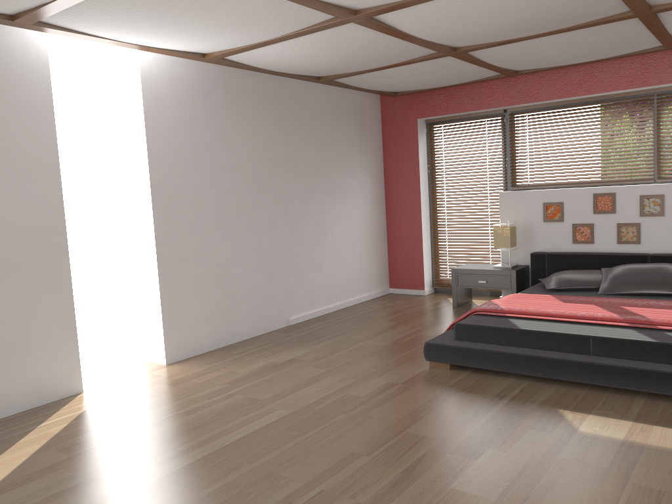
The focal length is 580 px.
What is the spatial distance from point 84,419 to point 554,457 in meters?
2.69

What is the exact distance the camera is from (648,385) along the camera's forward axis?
3.32m

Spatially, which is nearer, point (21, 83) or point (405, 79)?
point (21, 83)

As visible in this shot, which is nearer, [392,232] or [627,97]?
[627,97]

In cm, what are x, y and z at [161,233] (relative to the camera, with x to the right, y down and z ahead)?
(-138, -14, 460)

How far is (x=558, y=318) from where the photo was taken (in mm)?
4057

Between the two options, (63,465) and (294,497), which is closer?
(294,497)

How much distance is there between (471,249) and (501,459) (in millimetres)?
4266

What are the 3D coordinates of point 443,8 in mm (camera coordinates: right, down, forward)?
(646, -1464, 3504)

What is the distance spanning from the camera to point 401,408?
3.44m

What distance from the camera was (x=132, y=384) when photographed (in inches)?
166

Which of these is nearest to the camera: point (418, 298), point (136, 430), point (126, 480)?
point (126, 480)

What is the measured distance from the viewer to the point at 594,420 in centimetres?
310

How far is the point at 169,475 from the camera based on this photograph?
9.07 feet

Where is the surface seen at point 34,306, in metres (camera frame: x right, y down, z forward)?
(-1.98, 0.36, 3.82)

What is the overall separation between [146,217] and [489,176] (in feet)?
12.8

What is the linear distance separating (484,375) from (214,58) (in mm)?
3052

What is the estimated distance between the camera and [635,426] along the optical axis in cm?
301

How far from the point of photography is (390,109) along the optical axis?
7043 mm

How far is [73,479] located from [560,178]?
5316 mm

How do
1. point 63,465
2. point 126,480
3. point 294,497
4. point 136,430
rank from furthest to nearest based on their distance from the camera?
point 136,430
point 63,465
point 126,480
point 294,497

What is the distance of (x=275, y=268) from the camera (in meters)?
5.66

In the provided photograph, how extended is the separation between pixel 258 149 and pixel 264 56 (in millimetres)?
1163
